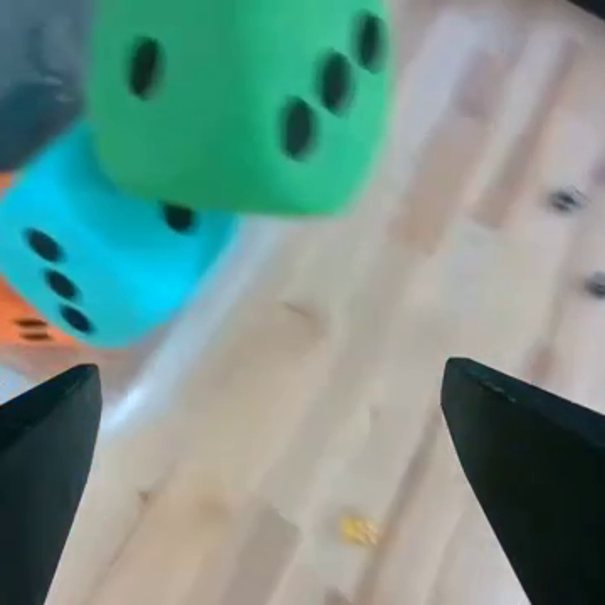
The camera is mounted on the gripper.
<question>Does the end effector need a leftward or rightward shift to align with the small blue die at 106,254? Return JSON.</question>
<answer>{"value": "left"}</answer>
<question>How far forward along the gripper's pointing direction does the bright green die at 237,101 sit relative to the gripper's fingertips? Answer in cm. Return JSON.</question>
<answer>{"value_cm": 5.4}</answer>
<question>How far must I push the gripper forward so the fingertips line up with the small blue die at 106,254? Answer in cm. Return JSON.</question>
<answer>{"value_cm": 10.0}</answer>
